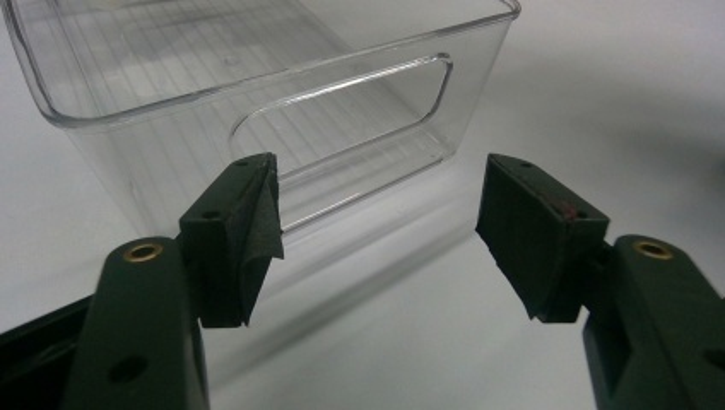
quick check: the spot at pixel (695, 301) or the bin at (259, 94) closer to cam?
the spot at pixel (695, 301)

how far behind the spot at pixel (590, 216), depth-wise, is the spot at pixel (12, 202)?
80 millimetres

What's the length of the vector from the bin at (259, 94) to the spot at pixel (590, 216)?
84 millimetres

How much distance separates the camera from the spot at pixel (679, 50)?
320 millimetres

